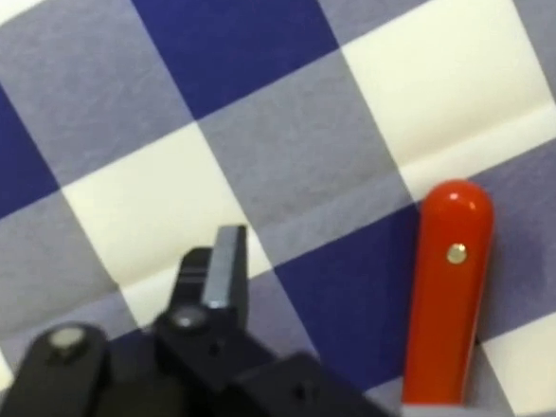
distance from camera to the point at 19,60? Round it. Its depth is about 18 cm.
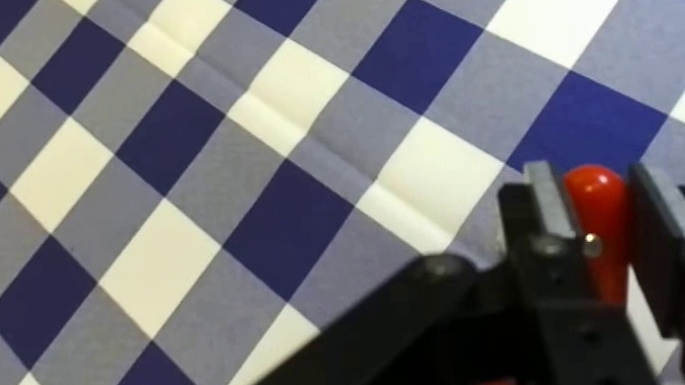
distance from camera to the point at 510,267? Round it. Its depth is about 12 cm.
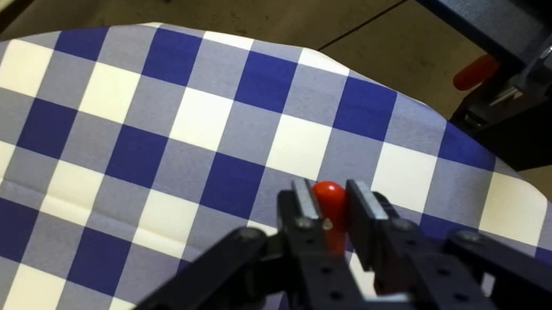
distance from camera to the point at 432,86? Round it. Its depth is about 112 cm.
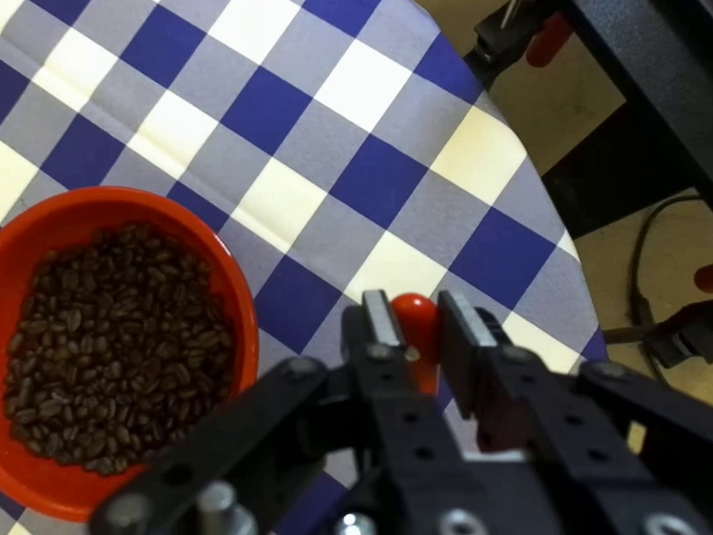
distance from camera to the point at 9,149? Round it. Its depth is about 33 cm.
